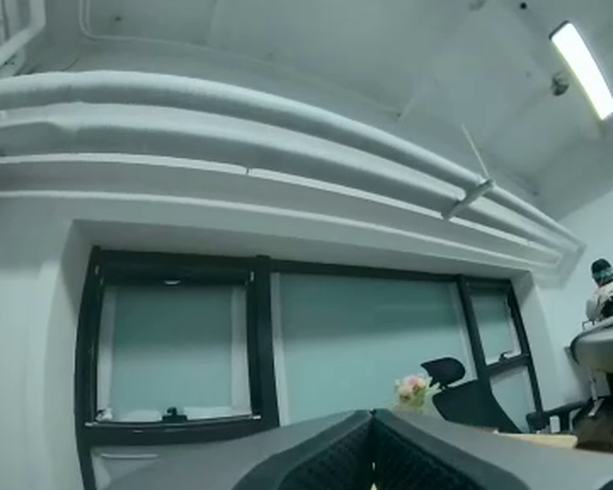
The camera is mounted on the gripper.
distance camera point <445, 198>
~143.5cm
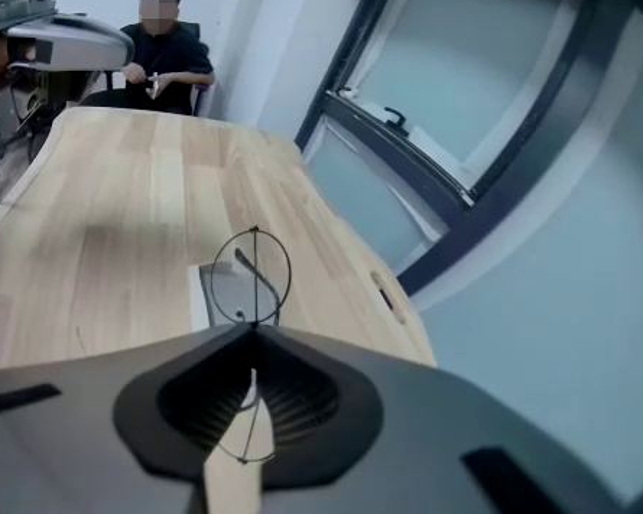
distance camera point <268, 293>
~31.3cm
